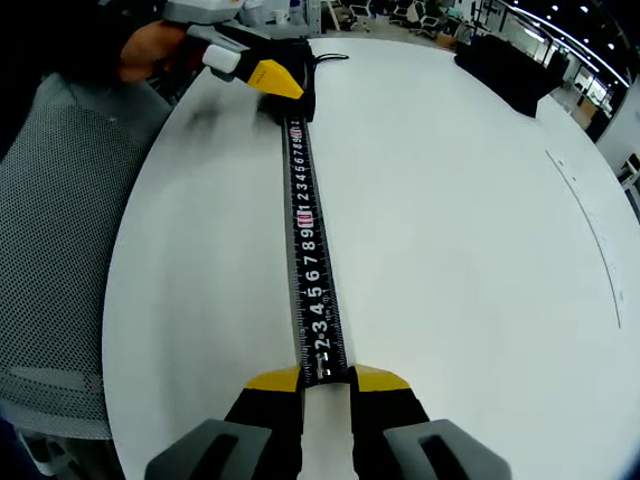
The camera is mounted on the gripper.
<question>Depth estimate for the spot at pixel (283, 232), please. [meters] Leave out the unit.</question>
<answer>0.17</answer>
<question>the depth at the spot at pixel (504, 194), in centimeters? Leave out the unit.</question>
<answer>18</answer>
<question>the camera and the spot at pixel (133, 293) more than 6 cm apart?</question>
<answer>yes</answer>
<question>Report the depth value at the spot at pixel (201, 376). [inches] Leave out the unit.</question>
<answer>5</answer>
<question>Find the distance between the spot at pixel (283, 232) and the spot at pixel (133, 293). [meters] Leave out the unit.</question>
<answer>0.14</answer>
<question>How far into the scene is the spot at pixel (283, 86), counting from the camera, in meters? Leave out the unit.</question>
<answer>0.18</answer>
